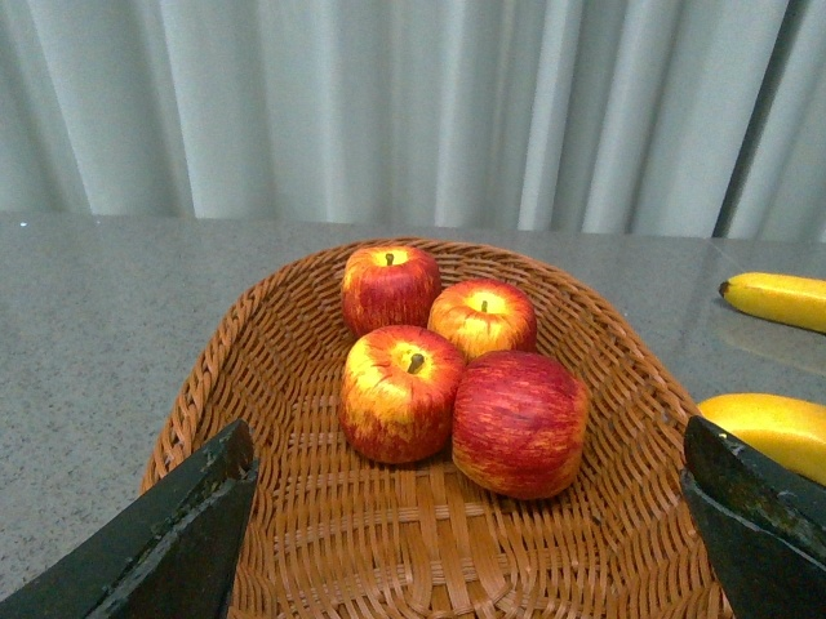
[INFO] breadth of the apple at column 520, row 409: 0.06m
[INFO] direct distance the apple at column 520, row 409–the banana at column 790, row 299: 0.34m
[INFO] the apple at column 520, row 409 distance from viewpoint: 0.23m
